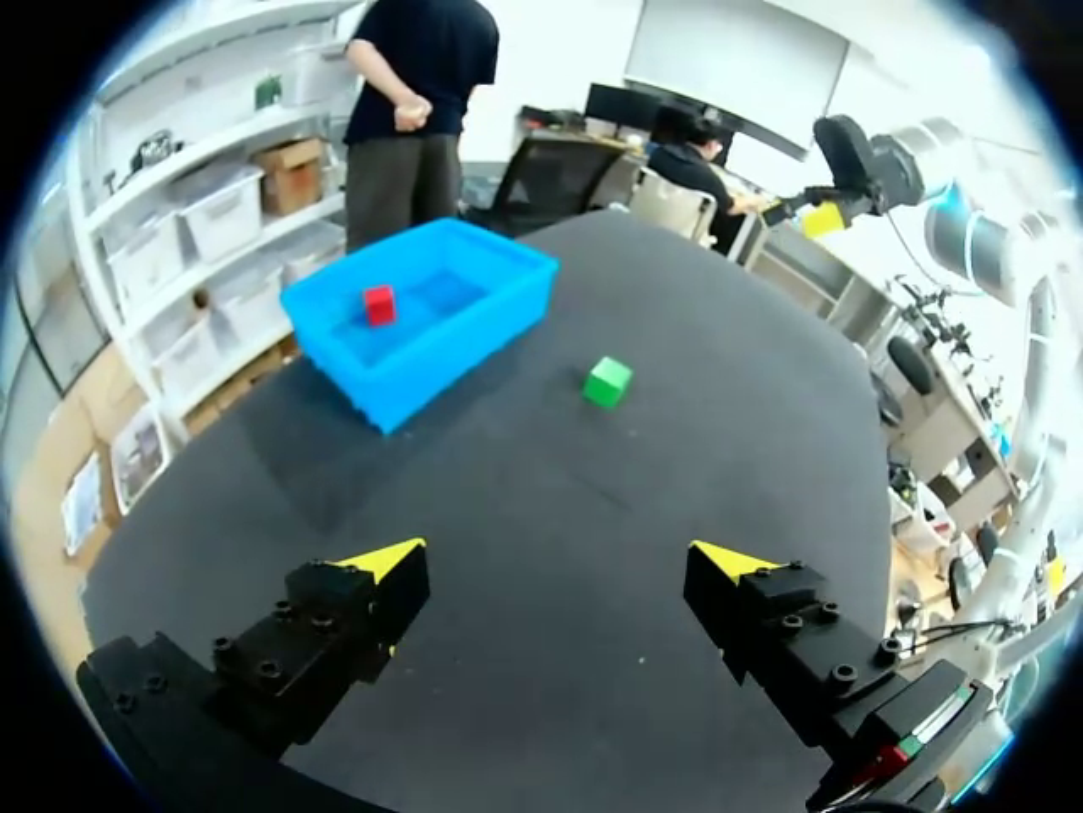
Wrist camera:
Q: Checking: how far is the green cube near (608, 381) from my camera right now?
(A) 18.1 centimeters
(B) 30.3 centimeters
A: (B)
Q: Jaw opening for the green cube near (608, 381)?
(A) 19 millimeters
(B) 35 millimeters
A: (B)
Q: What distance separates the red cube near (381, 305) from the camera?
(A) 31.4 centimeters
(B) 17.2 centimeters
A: (A)
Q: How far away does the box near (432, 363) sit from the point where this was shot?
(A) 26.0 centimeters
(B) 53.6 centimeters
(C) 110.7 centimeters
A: (A)
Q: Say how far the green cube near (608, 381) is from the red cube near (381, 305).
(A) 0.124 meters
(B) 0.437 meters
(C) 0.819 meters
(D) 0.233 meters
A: (D)
